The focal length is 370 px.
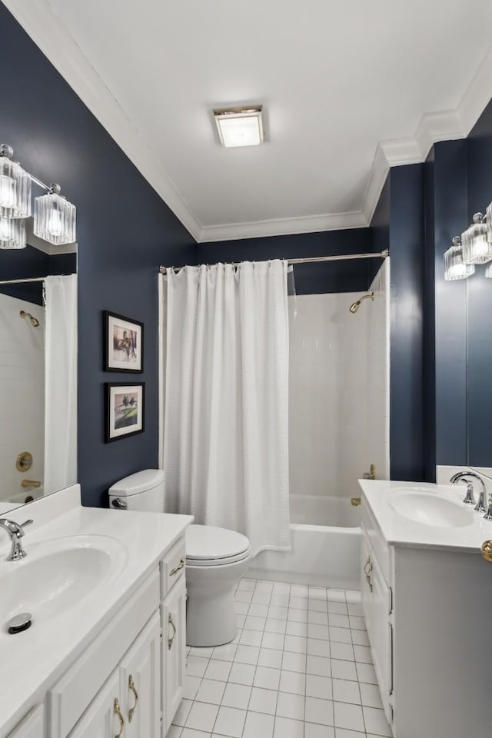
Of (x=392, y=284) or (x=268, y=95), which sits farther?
(x=392, y=284)

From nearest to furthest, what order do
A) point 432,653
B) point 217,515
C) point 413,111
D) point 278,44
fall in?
point 432,653
point 278,44
point 413,111
point 217,515

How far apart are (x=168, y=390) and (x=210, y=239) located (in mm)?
1484

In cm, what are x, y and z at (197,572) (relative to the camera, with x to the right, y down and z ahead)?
(-22, 94, 171)

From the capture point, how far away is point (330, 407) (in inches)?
123

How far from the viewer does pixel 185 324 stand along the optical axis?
246 cm

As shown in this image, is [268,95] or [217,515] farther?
[217,515]

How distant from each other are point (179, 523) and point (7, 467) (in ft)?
1.99

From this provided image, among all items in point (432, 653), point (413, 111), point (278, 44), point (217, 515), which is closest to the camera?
point (432, 653)

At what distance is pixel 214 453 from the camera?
234cm

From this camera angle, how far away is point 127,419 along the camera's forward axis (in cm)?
197

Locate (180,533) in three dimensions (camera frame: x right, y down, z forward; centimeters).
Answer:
(-23, 58, 132)

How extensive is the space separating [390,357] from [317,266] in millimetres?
1282

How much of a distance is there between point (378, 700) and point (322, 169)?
106 inches

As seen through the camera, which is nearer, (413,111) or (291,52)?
(291,52)

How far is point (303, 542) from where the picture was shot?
2303 millimetres

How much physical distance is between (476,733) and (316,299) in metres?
2.62

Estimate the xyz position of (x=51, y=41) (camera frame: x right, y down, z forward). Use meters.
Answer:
(-0.72, -1.20, 1.37)

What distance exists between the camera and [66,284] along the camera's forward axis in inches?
58.3

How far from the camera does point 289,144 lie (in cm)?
207

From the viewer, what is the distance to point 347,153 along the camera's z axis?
2162mm

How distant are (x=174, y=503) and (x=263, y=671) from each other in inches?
42.5

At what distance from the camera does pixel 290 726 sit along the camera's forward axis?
4.53 ft
